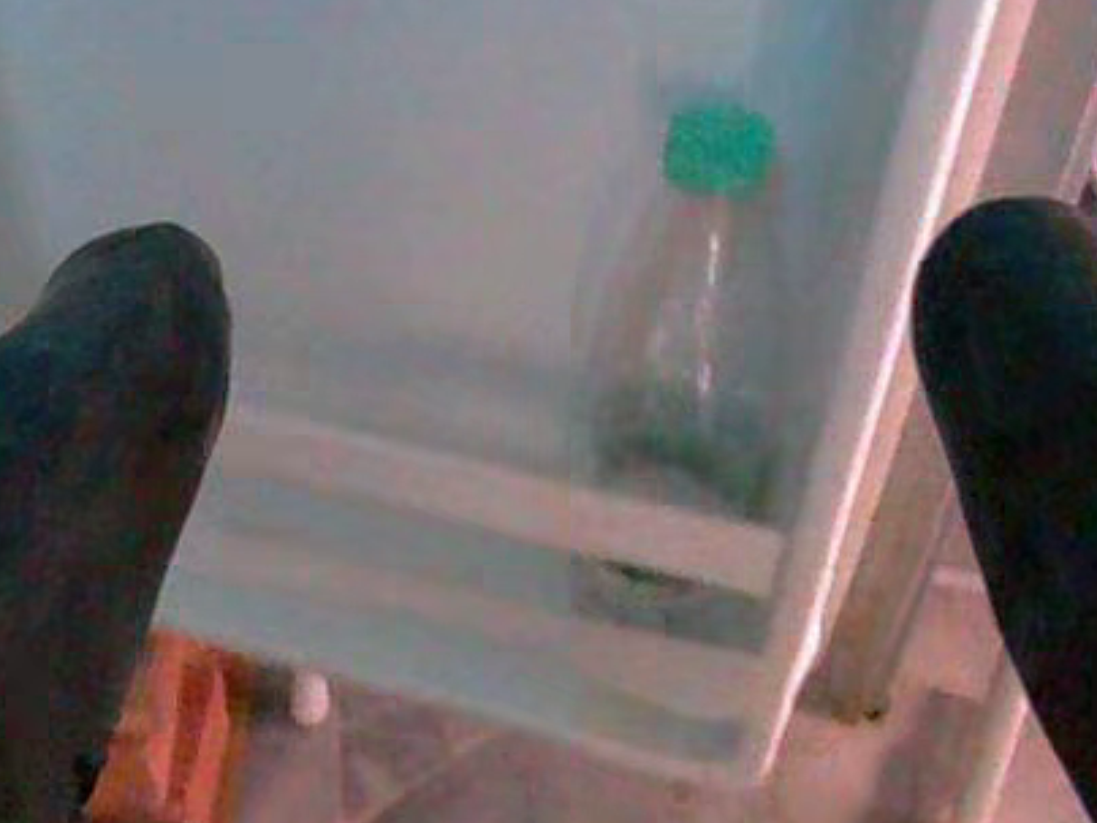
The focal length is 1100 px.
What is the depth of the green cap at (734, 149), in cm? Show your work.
Real size ~ 2.9 cm
Edges: (666, 149), (772, 149)
Size in the image = 772 - 666 = 106 px
Distance from the camera = focal length * real size / size in the image = 1100 * 2.9 / 106 = 30.1 cm
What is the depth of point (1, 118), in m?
0.39
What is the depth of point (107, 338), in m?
0.08
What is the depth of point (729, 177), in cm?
30.5
